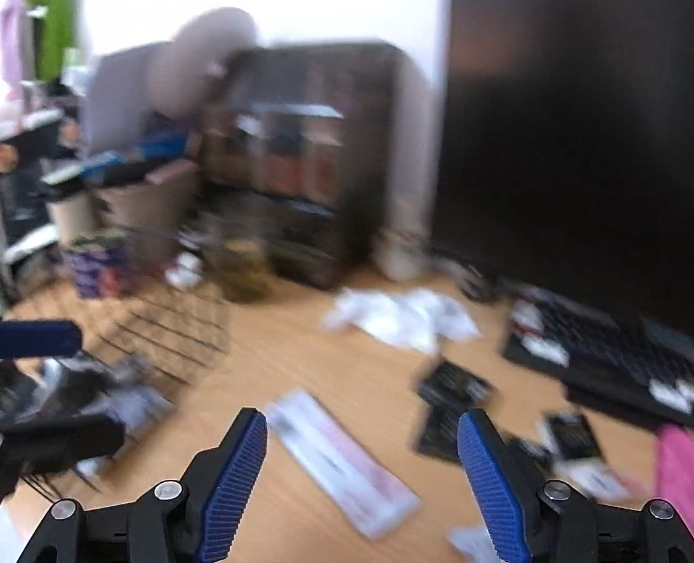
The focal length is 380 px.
Of pixel (589, 43) and pixel (309, 196), nearest the camera position is pixel (589, 43).
The real-world distance between pixel (533, 26) and pixel (454, 377) is approximately 12.7 inches.
The camera sees pixel (459, 7) at a depth of 10.0 inches.
Seen from the camera, pixel (454, 377) lies at a depth of 13.2 inches.
The distance between the camera and pixel (533, 26) comes out to 9.1 inches.
